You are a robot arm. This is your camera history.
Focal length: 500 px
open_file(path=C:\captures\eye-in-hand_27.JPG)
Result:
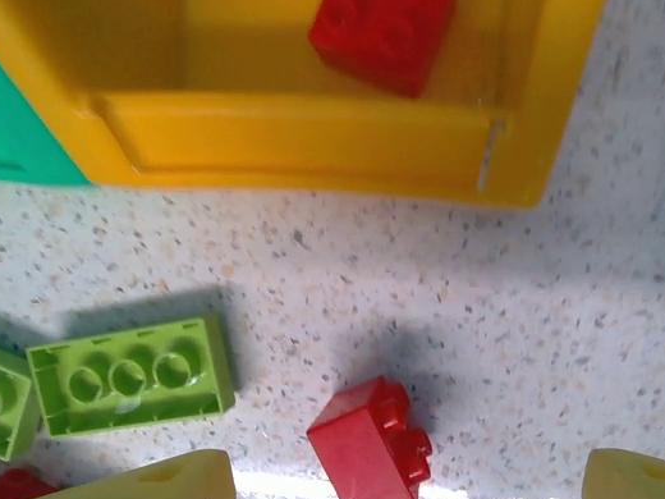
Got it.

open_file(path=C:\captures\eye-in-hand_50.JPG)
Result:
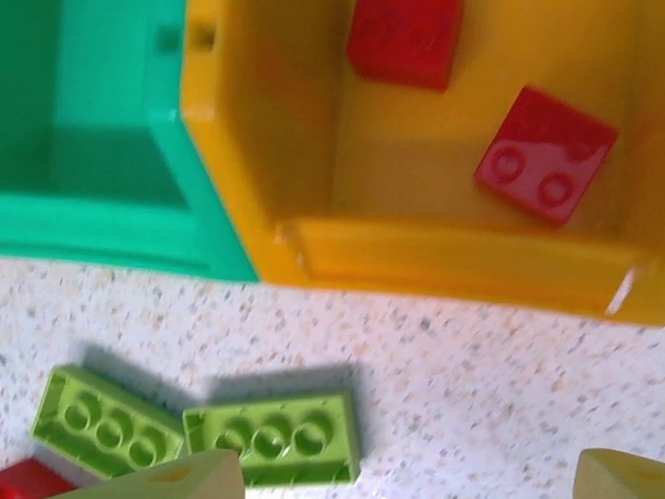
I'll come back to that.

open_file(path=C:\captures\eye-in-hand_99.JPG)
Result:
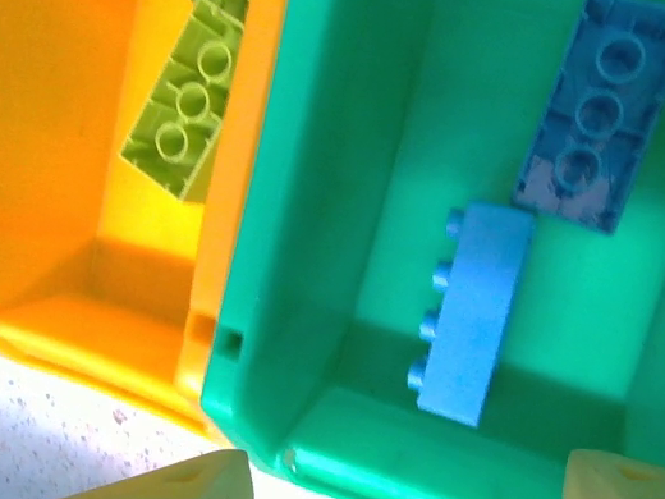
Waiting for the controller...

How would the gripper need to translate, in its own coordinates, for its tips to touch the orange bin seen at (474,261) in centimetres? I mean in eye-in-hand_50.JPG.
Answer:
Right by 1.9 cm; up by 1.9 cm; forward by 5.7 cm
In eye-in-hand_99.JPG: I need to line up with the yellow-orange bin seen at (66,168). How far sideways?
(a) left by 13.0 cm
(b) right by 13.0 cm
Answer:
a
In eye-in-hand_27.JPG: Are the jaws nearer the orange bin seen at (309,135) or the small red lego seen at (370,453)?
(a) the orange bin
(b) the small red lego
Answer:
b
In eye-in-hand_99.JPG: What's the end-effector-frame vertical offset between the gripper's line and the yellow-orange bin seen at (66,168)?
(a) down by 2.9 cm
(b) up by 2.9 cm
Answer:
b
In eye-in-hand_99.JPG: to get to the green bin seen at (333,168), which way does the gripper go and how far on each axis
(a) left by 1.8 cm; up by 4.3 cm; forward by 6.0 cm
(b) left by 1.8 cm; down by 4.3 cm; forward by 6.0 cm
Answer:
a
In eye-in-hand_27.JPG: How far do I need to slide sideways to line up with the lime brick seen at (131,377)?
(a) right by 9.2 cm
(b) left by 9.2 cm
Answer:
b
